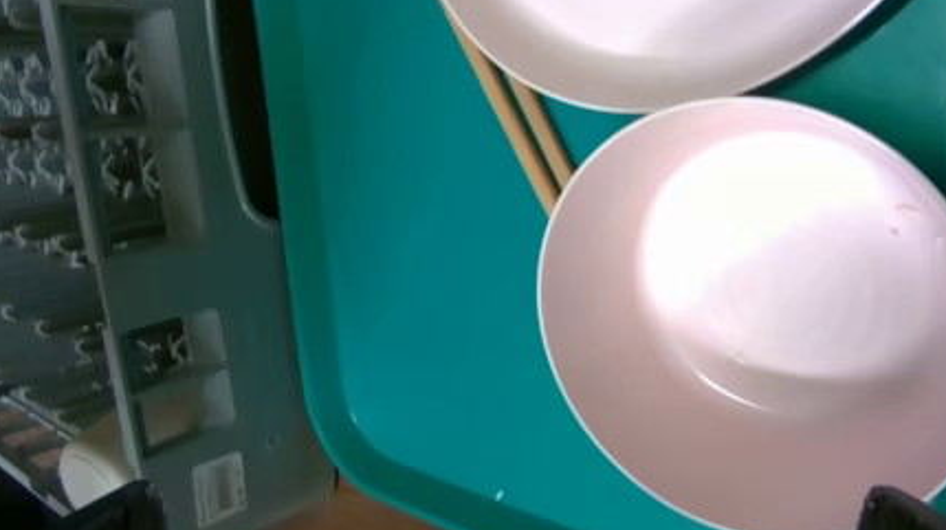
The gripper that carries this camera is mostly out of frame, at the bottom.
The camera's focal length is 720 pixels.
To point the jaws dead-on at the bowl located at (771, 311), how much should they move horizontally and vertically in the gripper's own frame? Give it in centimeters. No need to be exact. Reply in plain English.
You'd move 8 cm to the right and 4 cm down.

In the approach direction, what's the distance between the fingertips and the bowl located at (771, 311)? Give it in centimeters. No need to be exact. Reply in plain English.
Roughly 12 cm.

